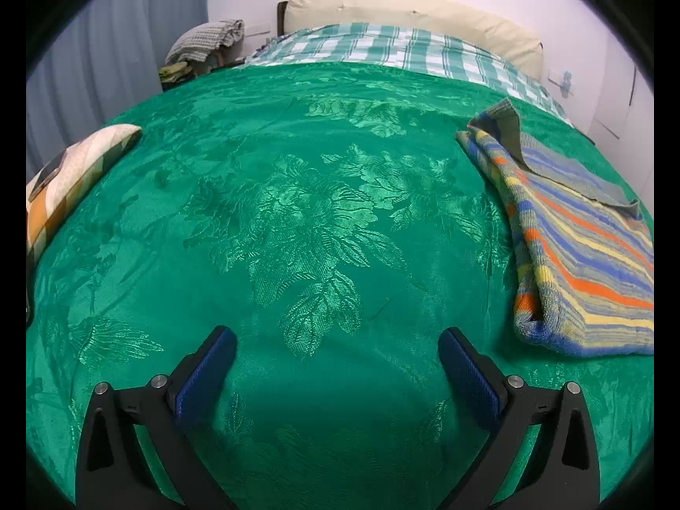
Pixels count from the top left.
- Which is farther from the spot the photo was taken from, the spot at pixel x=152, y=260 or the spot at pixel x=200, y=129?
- the spot at pixel x=200, y=129
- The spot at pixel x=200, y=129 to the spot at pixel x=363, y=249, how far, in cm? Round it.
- 23 centimetres
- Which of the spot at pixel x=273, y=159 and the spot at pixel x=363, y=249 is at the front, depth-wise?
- the spot at pixel x=363, y=249
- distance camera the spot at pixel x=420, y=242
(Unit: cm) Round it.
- 12 centimetres
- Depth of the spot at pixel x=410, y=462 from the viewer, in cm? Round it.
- 6 centimetres
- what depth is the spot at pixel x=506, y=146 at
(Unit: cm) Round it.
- 17 centimetres
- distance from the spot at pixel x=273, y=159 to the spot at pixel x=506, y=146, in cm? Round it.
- 21 centimetres
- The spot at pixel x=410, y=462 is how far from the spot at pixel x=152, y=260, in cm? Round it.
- 16 centimetres
